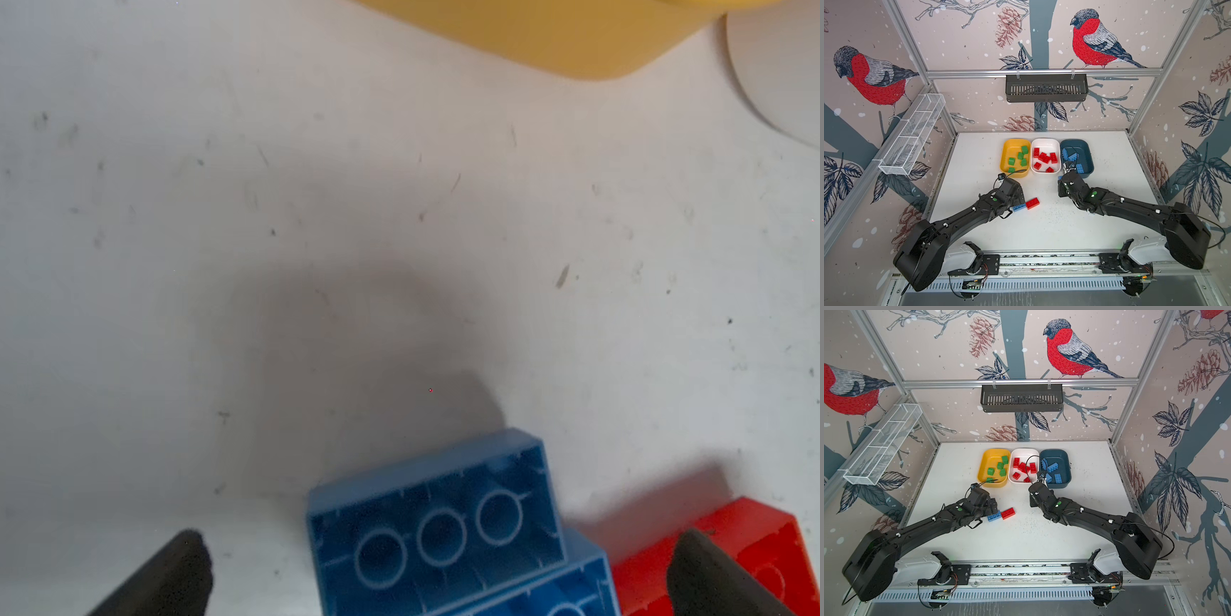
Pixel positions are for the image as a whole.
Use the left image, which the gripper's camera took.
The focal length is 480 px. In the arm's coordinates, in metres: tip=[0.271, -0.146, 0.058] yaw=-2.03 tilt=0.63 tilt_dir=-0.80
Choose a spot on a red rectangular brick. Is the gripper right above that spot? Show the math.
Red rectangular brick: pixel (785, 541)
Where the gripper would land: (402, 503)
Offset right in the image ≈ 0.118 m
Offset up in the image ≈ -0.018 m
Image right, in the arm's axes = (cos(yaw), sin(yaw)) = (cos(-2.03), sin(-2.03)) = (-0.443, -0.896)
Image up, in the arm's axes = (-sin(yaw), cos(yaw)) = (0.896, -0.443)
Move = offset right · image right + offset up · image up = 0.118 · (-0.443, -0.896) + (-0.018) · (0.896, -0.443) = (-0.068, -0.098) m
New position = tip + move = (0.271, -0.146) + (-0.068, -0.098) = (0.203, -0.244) m
Distance to move = √((-0.068)² + (-0.098)²) = 0.119 m
Lined up (within 0.02 m)? 0.119 ≥ 0.02, so no
